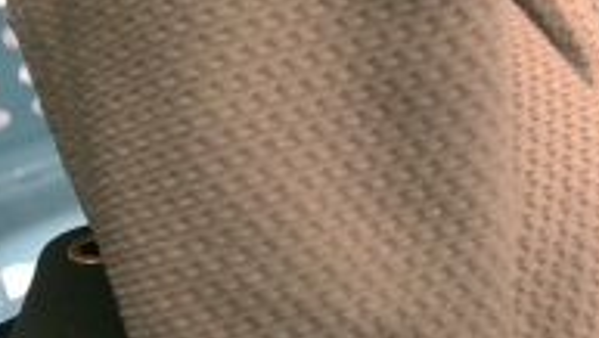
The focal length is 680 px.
Q: I need the actual distance from the point at (x=69, y=13) to the point at (x=66, y=35), not the on-screen one.
A: ~0.2 centimeters
Q: Is the camera more than 9 centimeters away from the point at (x=119, y=7)?
A: Nope
Q: Is the distance from the camera to the point at (x=51, y=215) smaller than the distance from the camera to the point at (x=66, y=35)?
A: Nope
